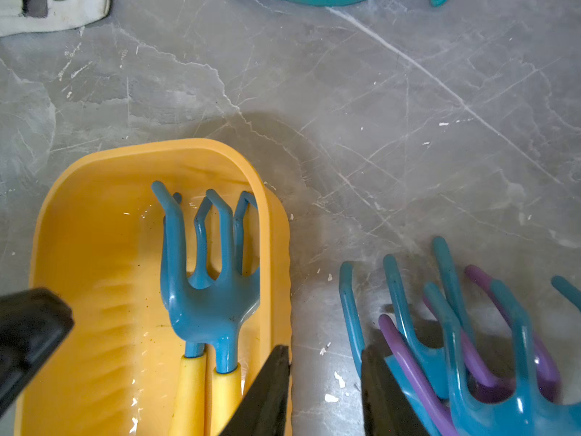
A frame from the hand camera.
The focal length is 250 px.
| sideways offset of the yellow handle near (188, 411) from fingertips | Left 9.0 centimetres |
| Camera frame vertical offset sign from the gripper's centerline for the yellow handle near (188, 411) | Down |
| remaining end effector advance to the yellow handle near (188, 411) | 3.2 centimetres |
